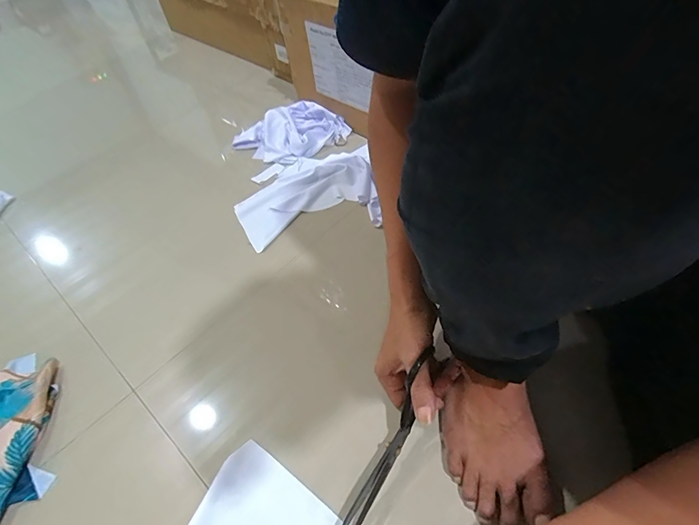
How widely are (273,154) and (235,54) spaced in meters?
0.429

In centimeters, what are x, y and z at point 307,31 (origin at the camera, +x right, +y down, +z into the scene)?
(-8.2, -45.1, 78.6)

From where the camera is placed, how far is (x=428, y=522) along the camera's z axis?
41.8 cm

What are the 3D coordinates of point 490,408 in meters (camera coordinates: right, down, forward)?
(0.150, 0.155, 0.427)

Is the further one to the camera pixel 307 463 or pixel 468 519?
pixel 307 463

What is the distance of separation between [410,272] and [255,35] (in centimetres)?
88.4

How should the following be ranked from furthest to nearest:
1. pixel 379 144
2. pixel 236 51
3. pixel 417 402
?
1. pixel 236 51
2. pixel 379 144
3. pixel 417 402

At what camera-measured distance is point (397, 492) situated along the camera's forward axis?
0.440m

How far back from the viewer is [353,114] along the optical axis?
883 millimetres

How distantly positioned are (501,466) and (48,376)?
590 millimetres

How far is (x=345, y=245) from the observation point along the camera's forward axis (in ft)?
2.286

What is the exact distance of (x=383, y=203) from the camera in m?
0.464

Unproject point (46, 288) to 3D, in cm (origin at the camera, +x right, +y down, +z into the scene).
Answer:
(-63.6, 5.5, 84.5)

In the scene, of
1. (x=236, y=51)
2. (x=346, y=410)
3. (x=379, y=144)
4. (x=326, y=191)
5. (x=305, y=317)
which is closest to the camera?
(x=379, y=144)

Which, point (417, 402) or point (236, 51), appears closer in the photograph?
point (417, 402)

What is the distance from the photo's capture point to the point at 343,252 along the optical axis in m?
0.693

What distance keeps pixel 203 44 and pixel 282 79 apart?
0.260 m

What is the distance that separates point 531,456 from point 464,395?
87 mm

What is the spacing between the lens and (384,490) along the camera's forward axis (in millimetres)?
440

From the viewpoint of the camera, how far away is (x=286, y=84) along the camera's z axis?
106.4cm

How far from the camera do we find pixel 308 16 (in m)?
0.786

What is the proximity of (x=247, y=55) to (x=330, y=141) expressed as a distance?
423mm

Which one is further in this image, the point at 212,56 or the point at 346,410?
the point at 212,56
